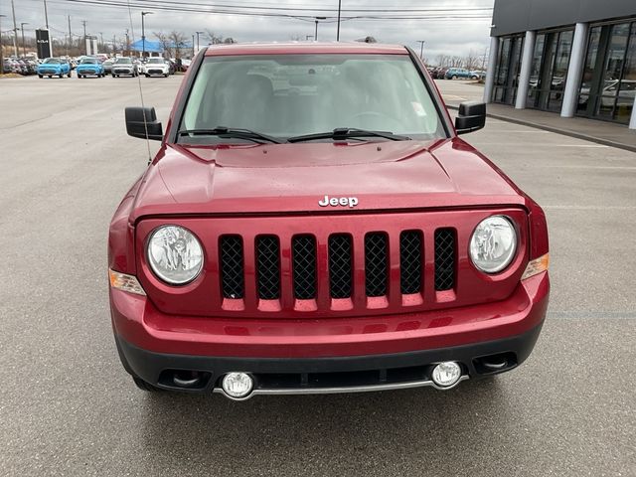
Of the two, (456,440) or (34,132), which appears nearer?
(456,440)

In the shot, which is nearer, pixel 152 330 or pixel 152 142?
pixel 152 330

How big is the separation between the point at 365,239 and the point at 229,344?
0.66m

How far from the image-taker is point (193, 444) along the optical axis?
8.46 feet

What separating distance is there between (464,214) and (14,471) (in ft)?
7.19

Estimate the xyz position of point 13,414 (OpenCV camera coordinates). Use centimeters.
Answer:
(-152, 88, 278)

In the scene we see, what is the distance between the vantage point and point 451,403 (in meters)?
2.90

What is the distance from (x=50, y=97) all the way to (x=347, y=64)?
24.8 metres

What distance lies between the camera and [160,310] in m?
2.23

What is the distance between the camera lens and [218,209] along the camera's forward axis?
7.11 ft

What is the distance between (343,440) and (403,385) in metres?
0.57

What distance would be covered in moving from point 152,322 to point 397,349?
3.16 feet

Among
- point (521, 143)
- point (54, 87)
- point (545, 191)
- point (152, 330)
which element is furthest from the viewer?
point (54, 87)

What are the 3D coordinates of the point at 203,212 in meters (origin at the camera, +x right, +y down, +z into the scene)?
(-0.45, -0.10, 2.17)

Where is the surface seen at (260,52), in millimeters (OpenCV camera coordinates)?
(-383, -1249, 3736)

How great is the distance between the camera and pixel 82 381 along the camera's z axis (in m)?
3.09

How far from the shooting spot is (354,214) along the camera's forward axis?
218 cm

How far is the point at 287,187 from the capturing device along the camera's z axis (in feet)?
7.55

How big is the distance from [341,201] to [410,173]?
470 mm

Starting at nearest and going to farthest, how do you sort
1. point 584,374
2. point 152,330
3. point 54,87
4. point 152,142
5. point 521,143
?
point 152,330 < point 584,374 < point 152,142 < point 521,143 < point 54,87

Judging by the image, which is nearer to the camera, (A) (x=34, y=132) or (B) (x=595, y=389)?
(B) (x=595, y=389)

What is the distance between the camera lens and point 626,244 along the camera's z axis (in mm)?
5754

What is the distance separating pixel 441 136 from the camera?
3.40 metres
